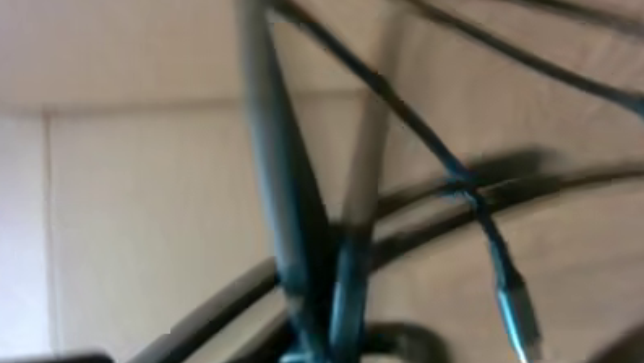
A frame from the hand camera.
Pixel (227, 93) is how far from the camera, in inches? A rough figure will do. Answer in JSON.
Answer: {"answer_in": 42}
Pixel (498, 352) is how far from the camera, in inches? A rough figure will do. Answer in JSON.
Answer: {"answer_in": 28}
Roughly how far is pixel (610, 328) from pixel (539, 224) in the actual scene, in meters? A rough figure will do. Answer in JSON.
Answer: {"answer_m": 0.14}
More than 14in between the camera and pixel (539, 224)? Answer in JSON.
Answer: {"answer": true}
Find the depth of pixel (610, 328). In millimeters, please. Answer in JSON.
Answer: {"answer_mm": 480}
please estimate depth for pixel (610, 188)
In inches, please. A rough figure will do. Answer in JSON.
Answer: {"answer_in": 18}
